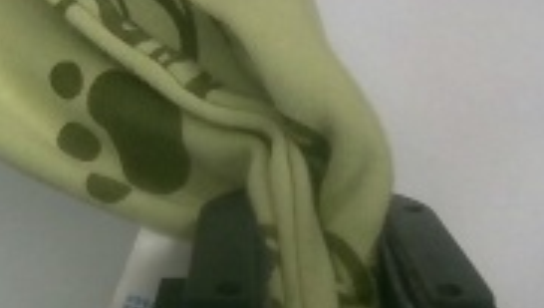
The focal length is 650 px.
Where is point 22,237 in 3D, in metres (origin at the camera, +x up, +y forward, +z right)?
(-0.025, 0.188, -0.074)

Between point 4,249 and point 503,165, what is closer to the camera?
point 4,249

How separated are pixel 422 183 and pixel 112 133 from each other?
6.84 inches

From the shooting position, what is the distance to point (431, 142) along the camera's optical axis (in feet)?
0.855

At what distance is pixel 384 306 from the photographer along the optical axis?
8.9 cm

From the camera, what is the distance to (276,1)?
0.304 ft

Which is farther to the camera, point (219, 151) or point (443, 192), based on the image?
point (443, 192)

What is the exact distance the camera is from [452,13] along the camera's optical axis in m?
0.278

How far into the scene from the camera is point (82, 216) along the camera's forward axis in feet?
0.645

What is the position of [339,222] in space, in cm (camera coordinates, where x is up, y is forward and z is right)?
(-1.0, 9.3, 1.0)

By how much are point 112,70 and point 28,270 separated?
10.8 centimetres

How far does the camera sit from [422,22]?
27.0cm

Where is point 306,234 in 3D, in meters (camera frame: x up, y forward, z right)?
(-0.012, 0.091, 0.005)

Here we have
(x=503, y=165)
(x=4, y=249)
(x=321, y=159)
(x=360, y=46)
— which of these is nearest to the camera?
(x=321, y=159)

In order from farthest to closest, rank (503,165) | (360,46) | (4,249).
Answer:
1. (503,165)
2. (360,46)
3. (4,249)

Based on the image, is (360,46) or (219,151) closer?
(219,151)

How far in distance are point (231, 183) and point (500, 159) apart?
0.197 meters

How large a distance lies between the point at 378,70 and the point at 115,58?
0.173 metres

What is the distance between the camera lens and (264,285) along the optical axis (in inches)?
3.24

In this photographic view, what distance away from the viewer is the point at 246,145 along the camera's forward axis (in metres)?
0.098

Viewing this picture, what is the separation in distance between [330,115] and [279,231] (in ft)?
0.058

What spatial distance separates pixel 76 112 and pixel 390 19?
0.607 feet

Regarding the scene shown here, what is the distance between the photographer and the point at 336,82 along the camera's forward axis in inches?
3.61
